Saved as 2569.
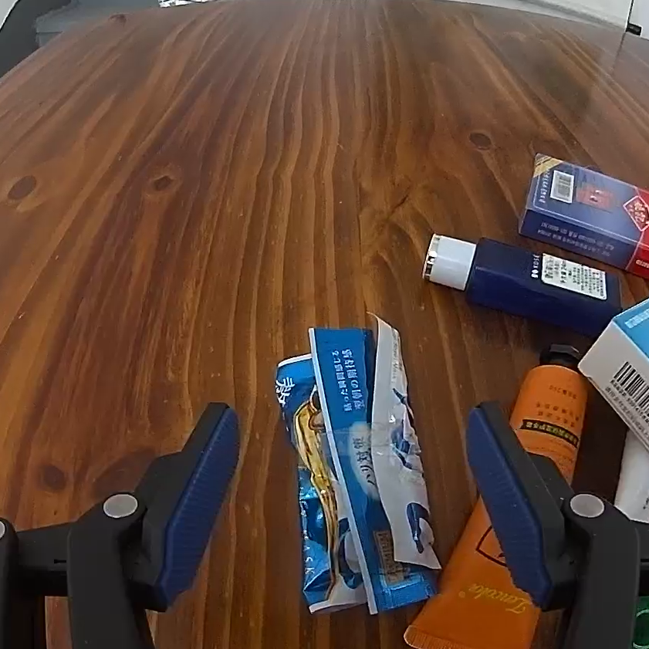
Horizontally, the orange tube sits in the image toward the right.
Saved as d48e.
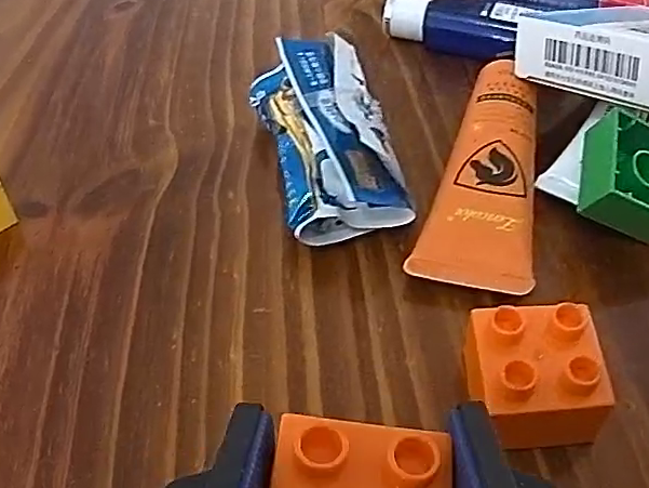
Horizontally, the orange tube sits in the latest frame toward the right.
